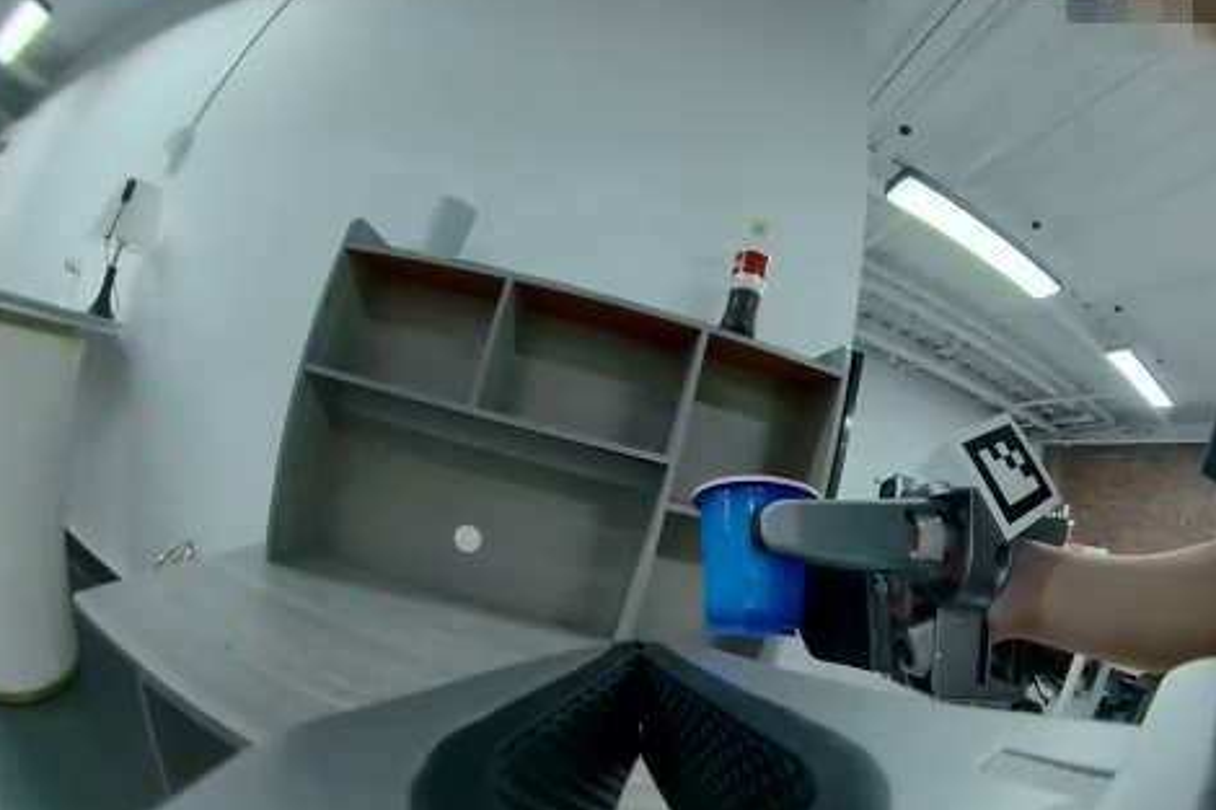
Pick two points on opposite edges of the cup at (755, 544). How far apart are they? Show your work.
True size ≈ 8.2 cm
Edge pixels: (755, 477), (755, 637)
Size in pixels = 637 - 477 = 160 px
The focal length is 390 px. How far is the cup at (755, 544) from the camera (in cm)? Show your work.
Distance from the camera = focal length · true size / size in pixels = 390 · 8.2 / 160 = 20.0 cm
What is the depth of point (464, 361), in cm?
66.7
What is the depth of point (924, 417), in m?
3.595
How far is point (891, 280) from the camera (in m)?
2.399
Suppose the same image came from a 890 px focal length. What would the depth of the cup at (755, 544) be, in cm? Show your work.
Distance from the camera = focal length · true size / size in pixels = 890 · 8.2 / 160 = 45.6 cm
